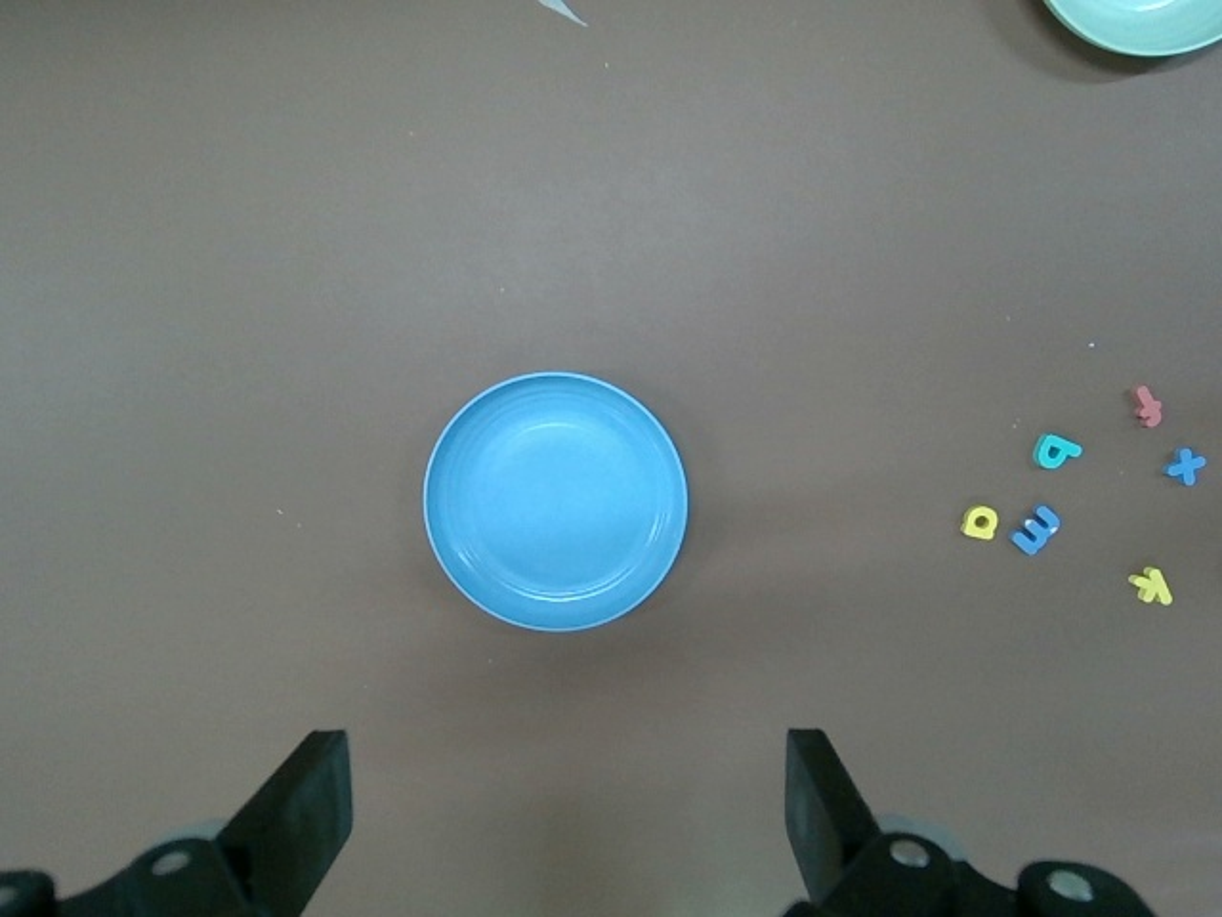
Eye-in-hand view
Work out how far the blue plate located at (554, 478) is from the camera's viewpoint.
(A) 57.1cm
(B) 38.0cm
(A) 57.1cm
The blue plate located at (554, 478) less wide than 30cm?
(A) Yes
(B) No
(A) Yes
